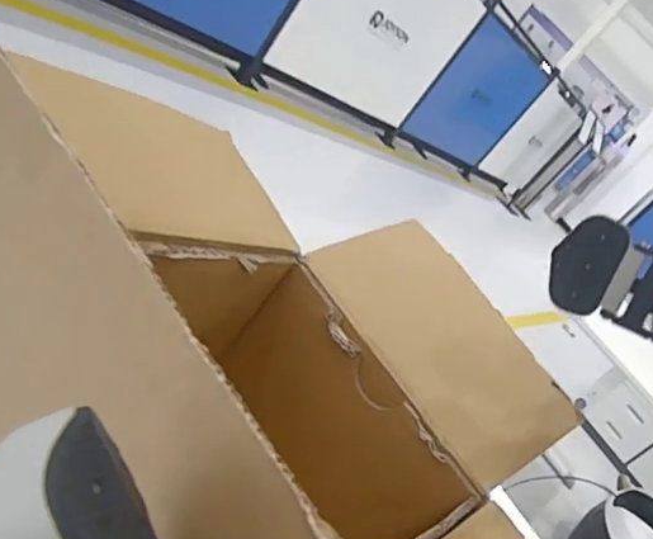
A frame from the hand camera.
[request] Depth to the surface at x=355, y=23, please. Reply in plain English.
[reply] The distance from the camera to the surface at x=355, y=23 is 355.3 cm.
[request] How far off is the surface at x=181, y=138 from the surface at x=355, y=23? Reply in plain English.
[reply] The straight-line distance between the surface at x=355, y=23 and the surface at x=181, y=138 is 331.2 cm.
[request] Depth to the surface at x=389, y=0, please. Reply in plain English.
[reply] The depth of the surface at x=389, y=0 is 357.7 cm.
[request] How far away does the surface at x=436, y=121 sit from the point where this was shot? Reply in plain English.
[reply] The z-distance from the camera to the surface at x=436, y=121 is 457.9 cm.
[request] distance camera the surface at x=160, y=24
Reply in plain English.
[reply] Measured from the camera, the surface at x=160, y=24 is 292.1 cm away.
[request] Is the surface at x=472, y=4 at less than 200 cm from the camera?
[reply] no
